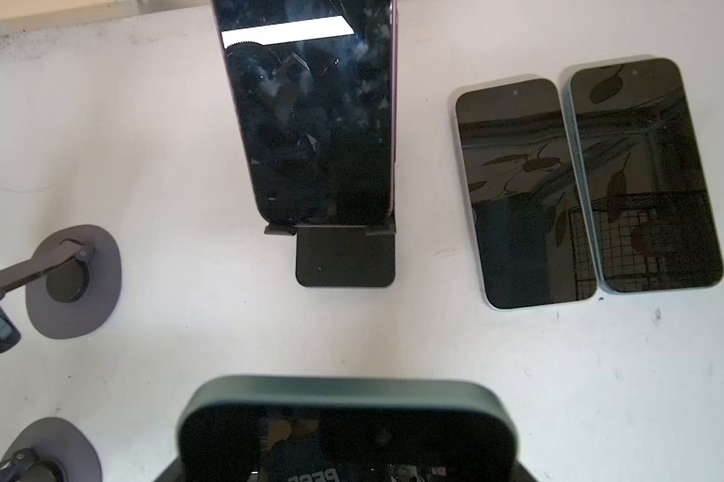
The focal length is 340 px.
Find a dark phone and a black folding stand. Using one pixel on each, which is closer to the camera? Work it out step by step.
Dark phone: pixel (657, 246), depth ≈ 21.8 cm
Black folding stand: pixel (345, 257), depth ≈ 24.2 cm
Comparison: 21.8 < 24.2
Closer to the camera: dark phone
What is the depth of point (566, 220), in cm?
22.7
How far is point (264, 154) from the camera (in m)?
0.16
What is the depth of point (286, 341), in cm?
24.4
